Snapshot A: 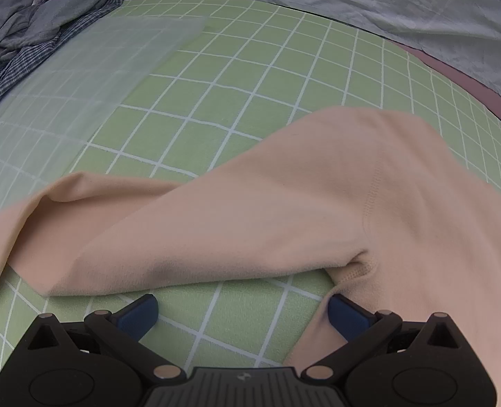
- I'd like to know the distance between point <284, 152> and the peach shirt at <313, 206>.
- 4.1 centimetres
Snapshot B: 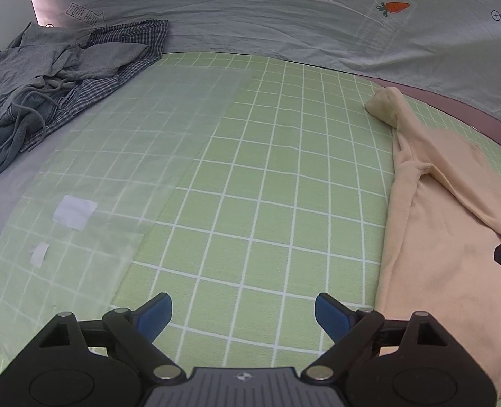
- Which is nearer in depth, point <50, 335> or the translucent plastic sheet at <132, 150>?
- Point <50, 335>
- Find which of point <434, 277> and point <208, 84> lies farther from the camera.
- Point <208, 84>
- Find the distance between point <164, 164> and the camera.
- 29.6 centimetres
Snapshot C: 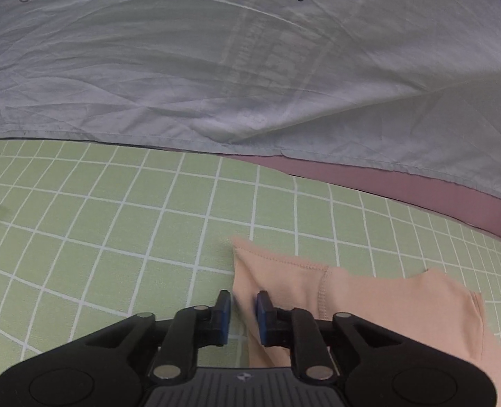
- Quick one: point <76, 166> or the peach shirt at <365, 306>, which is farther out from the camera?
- Point <76, 166>
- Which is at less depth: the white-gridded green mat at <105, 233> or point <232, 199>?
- The white-gridded green mat at <105, 233>
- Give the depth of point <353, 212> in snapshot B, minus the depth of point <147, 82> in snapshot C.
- 4.2 centimetres
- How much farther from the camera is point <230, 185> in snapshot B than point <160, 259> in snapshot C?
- 10.3 centimetres
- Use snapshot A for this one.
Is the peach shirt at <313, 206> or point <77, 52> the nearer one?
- The peach shirt at <313, 206>
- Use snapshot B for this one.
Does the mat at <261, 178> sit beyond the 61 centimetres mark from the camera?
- No
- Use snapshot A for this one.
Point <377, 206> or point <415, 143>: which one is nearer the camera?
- Point <377, 206>
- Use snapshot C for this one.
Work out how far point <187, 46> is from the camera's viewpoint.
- 20.0 centimetres
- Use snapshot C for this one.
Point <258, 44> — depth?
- 19.3 centimetres
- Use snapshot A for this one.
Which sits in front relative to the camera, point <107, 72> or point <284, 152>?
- Point <284, 152>
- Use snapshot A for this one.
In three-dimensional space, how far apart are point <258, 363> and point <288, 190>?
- 11.0 centimetres
